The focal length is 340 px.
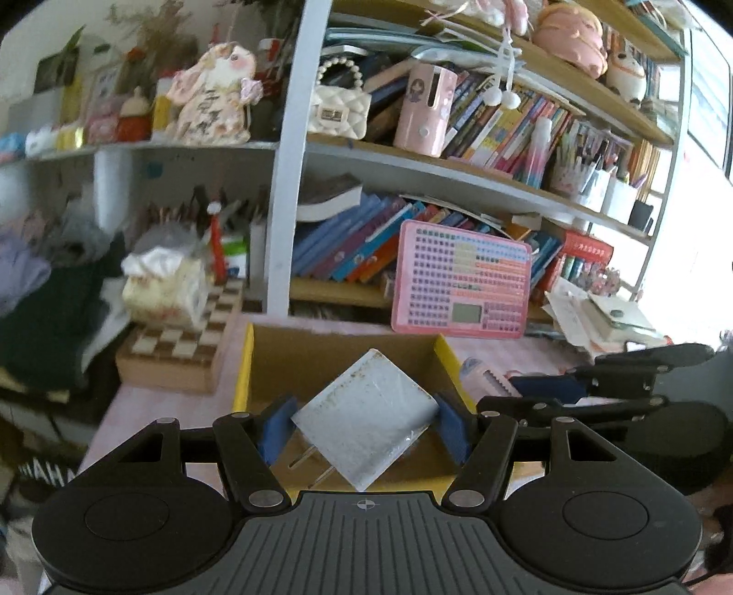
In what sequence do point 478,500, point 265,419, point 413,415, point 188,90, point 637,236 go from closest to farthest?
point 478,500
point 265,419
point 413,415
point 188,90
point 637,236

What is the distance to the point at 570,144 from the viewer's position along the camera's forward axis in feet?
1.925

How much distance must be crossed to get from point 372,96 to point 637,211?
2.355 ft

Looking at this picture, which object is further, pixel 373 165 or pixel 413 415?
pixel 373 165

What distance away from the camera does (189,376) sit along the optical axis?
15.51 inches

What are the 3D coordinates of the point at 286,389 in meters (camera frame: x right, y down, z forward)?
(-0.104, 0.093, 0.420)

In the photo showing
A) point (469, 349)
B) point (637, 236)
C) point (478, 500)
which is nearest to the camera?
point (478, 500)

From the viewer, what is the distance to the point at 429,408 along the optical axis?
0.135 m

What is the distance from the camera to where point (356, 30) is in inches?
16.51

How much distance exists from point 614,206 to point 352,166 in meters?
0.641

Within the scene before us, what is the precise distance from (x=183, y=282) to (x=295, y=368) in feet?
0.678

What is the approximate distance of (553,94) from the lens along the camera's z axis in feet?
1.753

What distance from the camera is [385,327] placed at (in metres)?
0.658

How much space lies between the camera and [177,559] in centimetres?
3.9

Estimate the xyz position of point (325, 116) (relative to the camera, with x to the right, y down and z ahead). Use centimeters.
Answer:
(-6.8, -32.4, 48.8)

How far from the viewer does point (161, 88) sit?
43.3 centimetres

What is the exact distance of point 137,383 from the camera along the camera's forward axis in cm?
38.5

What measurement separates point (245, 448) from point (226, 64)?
1.861 feet

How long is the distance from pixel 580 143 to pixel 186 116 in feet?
2.519

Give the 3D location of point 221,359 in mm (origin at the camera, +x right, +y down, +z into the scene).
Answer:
(-208, 62, 453)

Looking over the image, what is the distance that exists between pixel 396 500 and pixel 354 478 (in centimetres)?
6.7

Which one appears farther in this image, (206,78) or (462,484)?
(206,78)

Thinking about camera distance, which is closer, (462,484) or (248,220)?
(462,484)
